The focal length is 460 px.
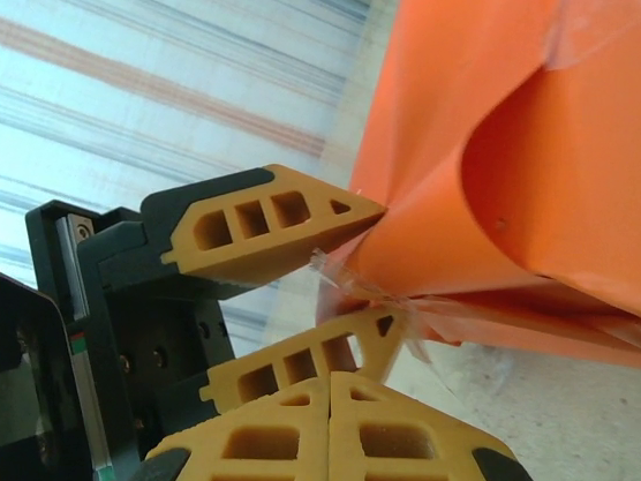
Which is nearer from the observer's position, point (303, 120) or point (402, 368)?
point (402, 368)

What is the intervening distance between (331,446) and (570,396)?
10.9cm

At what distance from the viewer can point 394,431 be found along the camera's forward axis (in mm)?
73

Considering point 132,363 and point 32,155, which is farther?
point 32,155

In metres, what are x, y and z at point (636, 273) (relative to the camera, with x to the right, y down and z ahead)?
(0.035, 0.004, 0.049)

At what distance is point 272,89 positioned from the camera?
0.703 m

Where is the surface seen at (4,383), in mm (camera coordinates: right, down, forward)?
(-55, 25, 81)

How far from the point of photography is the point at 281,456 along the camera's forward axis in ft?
0.245

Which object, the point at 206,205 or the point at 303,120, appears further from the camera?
the point at 303,120

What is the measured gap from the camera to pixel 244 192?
0.436 ft

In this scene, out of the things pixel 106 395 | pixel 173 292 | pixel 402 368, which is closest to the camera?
pixel 106 395

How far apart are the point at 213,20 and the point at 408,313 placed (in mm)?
676

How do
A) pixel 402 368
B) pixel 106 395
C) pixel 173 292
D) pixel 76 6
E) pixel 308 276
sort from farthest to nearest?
pixel 76 6
pixel 308 276
pixel 402 368
pixel 173 292
pixel 106 395

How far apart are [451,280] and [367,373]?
52 mm

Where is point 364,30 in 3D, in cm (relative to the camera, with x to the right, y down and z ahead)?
(6.6, -31.0, 66.2)

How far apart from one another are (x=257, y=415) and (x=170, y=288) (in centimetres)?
7.2

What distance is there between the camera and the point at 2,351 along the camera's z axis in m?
0.084

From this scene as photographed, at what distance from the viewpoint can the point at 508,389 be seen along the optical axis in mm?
166

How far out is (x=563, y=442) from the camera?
138 millimetres

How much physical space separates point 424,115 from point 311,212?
4.3 cm

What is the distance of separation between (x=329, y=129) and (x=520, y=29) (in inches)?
25.74

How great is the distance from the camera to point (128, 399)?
11.7cm

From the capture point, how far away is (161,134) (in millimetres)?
680
